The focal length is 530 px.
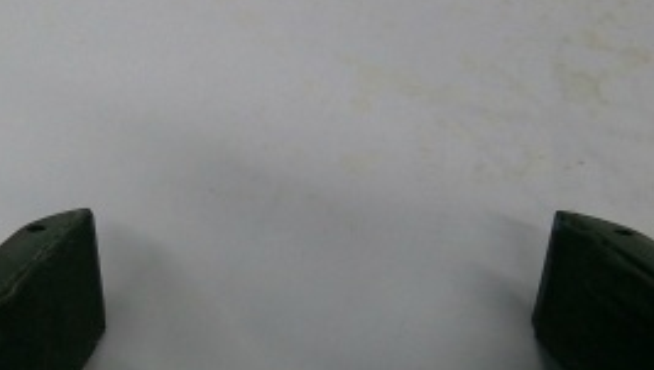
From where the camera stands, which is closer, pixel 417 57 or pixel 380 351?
pixel 380 351

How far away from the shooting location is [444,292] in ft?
0.354

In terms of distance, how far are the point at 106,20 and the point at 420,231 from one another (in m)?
0.095

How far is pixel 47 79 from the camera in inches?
4.92

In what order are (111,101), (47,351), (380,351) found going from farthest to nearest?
(111,101) > (380,351) > (47,351)

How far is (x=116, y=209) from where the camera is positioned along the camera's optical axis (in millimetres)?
110

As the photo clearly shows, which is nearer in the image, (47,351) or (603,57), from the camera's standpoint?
(47,351)

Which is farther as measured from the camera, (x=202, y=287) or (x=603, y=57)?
(x=603, y=57)

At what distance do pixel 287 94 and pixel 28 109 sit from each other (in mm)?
62

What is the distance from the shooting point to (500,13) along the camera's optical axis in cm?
14.8

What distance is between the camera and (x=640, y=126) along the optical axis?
133mm

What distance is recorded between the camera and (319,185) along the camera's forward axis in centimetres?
11.7

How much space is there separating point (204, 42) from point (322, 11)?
32 millimetres

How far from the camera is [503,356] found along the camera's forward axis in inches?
4.04

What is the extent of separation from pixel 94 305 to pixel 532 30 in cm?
12.5

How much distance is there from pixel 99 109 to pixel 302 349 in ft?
0.240

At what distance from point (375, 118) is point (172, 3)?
6.3 centimetres

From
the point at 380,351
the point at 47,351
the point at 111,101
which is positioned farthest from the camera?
the point at 111,101

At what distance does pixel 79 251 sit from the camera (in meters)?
0.079

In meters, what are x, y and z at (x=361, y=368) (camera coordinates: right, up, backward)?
(0.006, -0.034, -0.099)

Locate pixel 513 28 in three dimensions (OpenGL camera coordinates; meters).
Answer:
(0.048, 0.040, -0.146)

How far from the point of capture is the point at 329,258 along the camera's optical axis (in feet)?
0.358

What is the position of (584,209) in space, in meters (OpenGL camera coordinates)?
(0.055, -0.006, -0.120)
